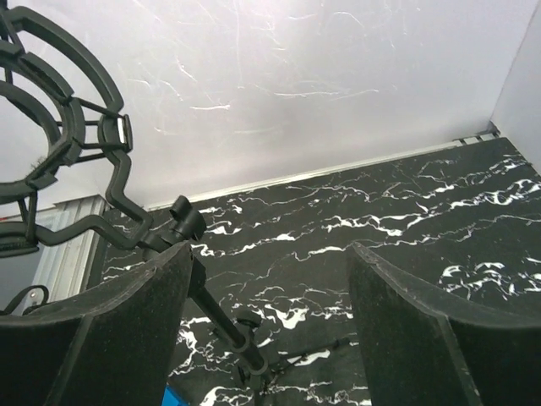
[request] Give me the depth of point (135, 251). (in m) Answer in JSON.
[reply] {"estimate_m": 0.545}
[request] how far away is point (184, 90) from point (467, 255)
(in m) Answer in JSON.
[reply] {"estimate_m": 0.461}
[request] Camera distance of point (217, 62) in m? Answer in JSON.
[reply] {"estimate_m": 0.459}
